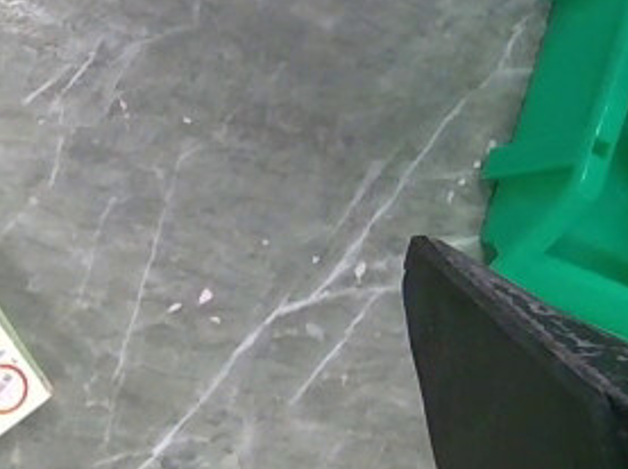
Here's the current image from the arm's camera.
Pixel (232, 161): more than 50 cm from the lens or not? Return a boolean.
False

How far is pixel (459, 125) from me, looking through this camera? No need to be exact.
40 cm.

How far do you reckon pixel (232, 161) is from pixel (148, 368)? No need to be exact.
9 cm.

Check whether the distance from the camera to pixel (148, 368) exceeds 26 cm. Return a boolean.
True

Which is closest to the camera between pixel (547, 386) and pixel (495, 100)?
Pixel (547, 386).

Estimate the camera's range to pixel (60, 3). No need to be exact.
34 cm.

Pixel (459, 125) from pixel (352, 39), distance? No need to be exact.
6 cm.

